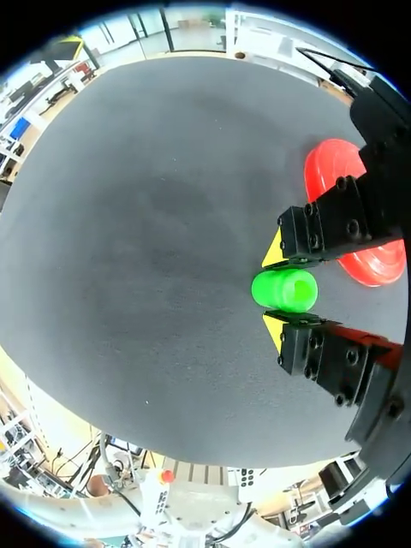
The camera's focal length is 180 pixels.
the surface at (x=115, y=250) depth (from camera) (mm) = 136
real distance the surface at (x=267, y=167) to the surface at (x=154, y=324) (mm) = 163
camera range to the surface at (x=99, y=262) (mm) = 137
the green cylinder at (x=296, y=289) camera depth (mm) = 80
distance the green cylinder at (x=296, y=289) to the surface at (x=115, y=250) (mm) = 132
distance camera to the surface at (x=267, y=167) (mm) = 126
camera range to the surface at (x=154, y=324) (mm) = 137
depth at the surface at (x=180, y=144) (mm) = 129
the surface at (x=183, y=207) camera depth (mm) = 132
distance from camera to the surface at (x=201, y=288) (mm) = 134
